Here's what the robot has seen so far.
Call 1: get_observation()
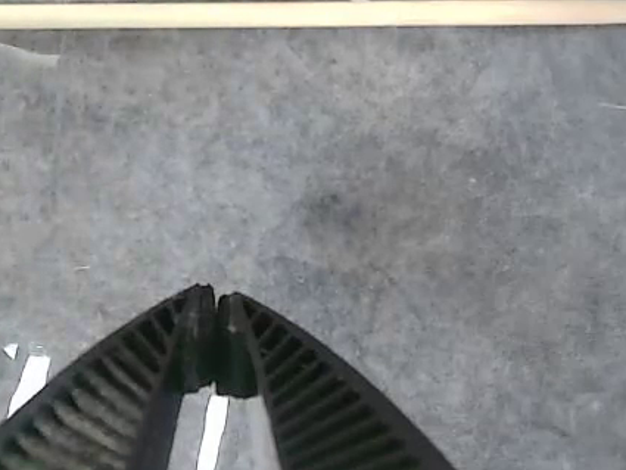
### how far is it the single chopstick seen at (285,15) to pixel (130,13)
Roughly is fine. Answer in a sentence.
distance from the single chopstick seen at (285,15) to pixel (130,13) is roughly 4 centimetres

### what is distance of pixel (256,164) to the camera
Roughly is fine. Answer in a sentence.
Pixel (256,164) has a depth from the camera of 16 centimetres.

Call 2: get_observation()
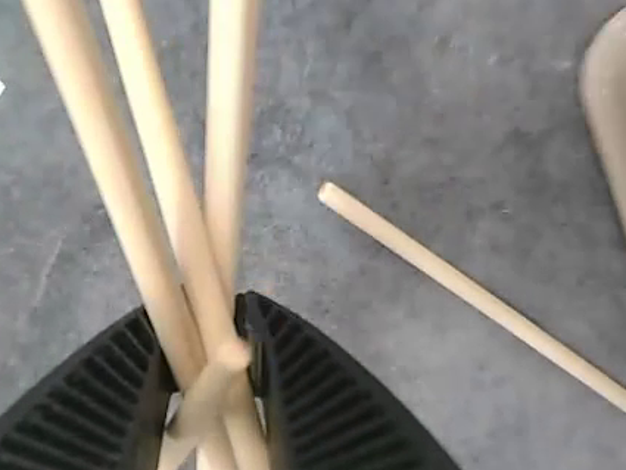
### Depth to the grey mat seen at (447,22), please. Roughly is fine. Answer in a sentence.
The camera is separated from the grey mat seen at (447,22) by 18 centimetres.

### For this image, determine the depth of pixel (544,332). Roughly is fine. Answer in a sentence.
Pixel (544,332) lies at roughly 21 centimetres from the camera.

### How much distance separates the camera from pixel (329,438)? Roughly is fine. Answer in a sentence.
Pixel (329,438) has a depth from the camera of 9 centimetres.

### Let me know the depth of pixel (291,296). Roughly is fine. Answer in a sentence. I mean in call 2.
The camera is separated from pixel (291,296) by 20 centimetres.

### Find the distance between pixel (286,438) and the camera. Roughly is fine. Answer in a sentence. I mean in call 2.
Along the camera's viewing axis, pixel (286,438) is 9 centimetres out.

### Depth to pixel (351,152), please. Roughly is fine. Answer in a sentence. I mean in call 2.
In camera coordinates, pixel (351,152) has a depth of 18 centimetres.

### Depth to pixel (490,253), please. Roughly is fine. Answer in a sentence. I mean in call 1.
Measured from the camera, pixel (490,253) is 16 centimetres away.

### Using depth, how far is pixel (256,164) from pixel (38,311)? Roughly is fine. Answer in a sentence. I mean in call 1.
The vector from pixel (256,164) to pixel (38,311) has a length of 7 centimetres.

